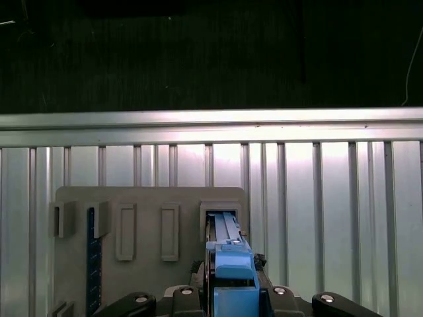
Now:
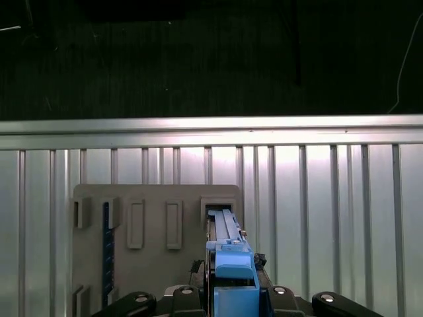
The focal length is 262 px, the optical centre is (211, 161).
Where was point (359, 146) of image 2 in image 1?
[381, 143]
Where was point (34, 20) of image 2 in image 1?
[29, 16]
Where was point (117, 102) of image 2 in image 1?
[115, 100]
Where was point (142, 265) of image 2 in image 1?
[133, 279]
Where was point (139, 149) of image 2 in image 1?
[131, 147]
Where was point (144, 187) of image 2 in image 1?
[136, 190]
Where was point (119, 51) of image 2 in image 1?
[118, 48]
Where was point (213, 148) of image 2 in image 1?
[214, 145]
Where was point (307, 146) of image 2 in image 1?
[322, 143]
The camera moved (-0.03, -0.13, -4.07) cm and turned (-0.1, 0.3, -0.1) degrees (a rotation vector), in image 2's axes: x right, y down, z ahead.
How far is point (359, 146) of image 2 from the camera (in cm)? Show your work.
Match in image 1: (381, 143)
Lens distortion: small
Without the rotation = (381, 143) rotated by (0.1, -0.3, 0.1) degrees = (379, 143)
Parallax in x = 379 - 359 = 20 px
Pixels from centre = 379 - 211 = 168 px
Depth = (focal length * move right - pixels from centre * move ahead) / parallax = (262 * (-0.03) - 168 * (-4.07)) / 20 = (-7.86 - (-683.76)) / 20 = 675.9 / 20 = 33.8 cm
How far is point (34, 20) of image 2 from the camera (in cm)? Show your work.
Match in image 1: (29, 16)
Lens distortion: small
Without the rotation = (29, 16) rotated by (0.1, -0.3, 0.1) degrees = (27, 15)
Parallax in x = 27 - 34 = -7 px, too small to triangulate
Depth: about 116.1 cm
